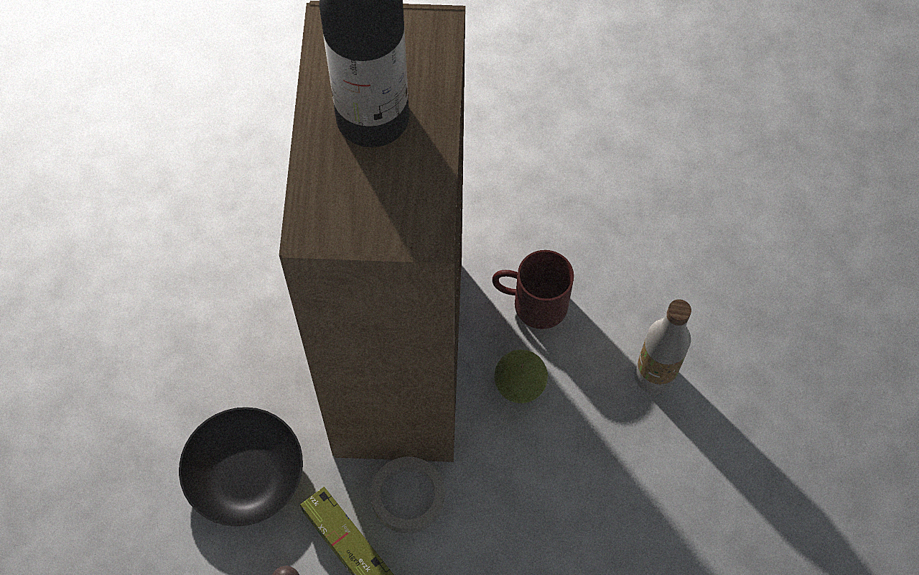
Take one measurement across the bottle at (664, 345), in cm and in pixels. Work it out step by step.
True size ~ 5.8 cm
Opposite edges: (646, 338), (686, 354)
Apparent size = sqrt((686 - 646)**2 + (354 - 338)**2) = 43 px
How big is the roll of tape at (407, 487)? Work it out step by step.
True size ~ 10.6 cm
Opposite edges: (407, 457), (407, 532)
Apparent size = 532 - 457 = 75 px
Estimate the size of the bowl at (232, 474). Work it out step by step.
True size ~ 17.1 cm
Opposite edges: (196, 511), (284, 422)
Apparent size = sqrt((284 - 196)**2 + (511 - 422)**2) = 125 px
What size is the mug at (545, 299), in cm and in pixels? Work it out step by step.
True size ~ 11.0 cm
Opposite edges: (523, 259), (558, 323)
Apparent size = sqrt((558 - 523)**2 + (323 - 259)**2) = 73 px
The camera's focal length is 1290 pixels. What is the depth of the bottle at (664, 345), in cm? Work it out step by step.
Distance = focal length * true size / apparent size = 1290 * 5.8 / 43 = 174.0 cm
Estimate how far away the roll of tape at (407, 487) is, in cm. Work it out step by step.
Distance = focal length * true size / apparent size = 1290 * 10.6 / 75 = 182.3 cm
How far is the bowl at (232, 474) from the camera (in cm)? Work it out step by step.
Distance = focal length * true size / apparent size = 1290 * 17.1 / 125 = 176.5 cm
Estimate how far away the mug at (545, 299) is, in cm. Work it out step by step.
Distance = focal length * true size / apparent size = 1290 * 11.0 / 73 = 194.4 cm
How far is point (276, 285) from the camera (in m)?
1.953
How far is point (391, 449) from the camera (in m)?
1.795
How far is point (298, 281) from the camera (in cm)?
131.6
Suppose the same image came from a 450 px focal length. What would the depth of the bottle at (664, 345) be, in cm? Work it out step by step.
Distance = focal length * true size / apparent size = 450 * 5.8 / 43 = 60.7 cm
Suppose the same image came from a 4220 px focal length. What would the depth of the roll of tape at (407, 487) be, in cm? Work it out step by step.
Distance = focal length * true size / apparent size = 4220 * 10.6 / 75 = 596.4 cm
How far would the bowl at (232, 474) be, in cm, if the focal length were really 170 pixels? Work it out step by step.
Distance = focal length * true size / apparent size = 170 * 17.1 / 125 = 23.3 cm
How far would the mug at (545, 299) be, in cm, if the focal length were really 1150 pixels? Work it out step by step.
Distance = focal length * true size / apparent size = 1150 * 11.0 / 73 = 173.3 cm
